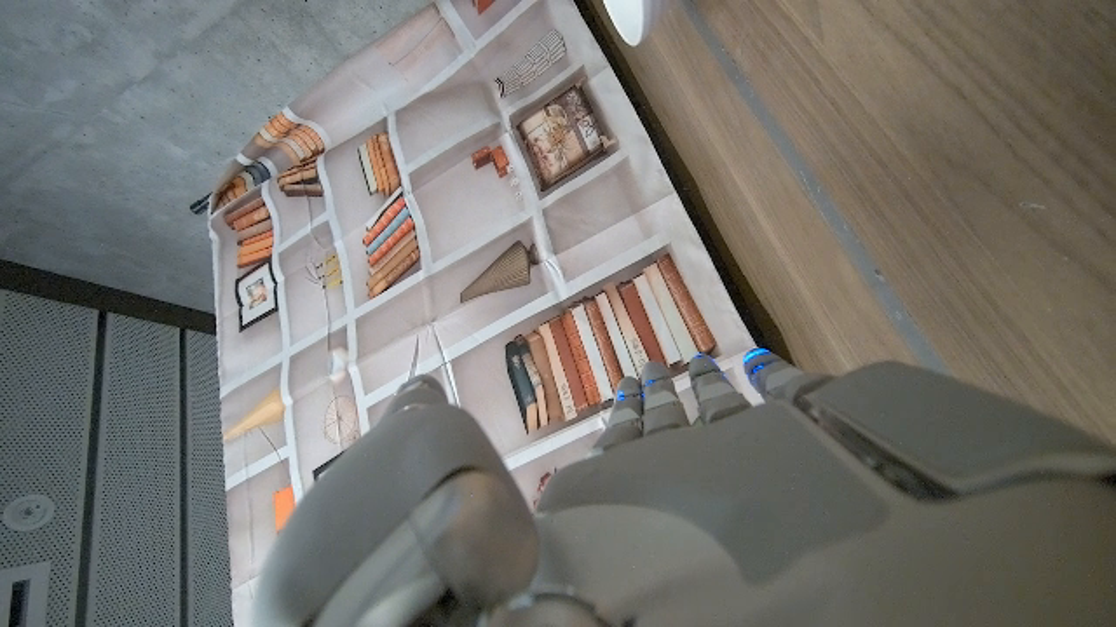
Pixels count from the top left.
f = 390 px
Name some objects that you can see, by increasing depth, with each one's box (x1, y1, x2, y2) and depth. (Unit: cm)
1. white round object: [330, 347, 347, 383]; 64.1 cm
2. bookshelf print fabric backdrop: [209, 0, 753, 625]; 68.7 cm

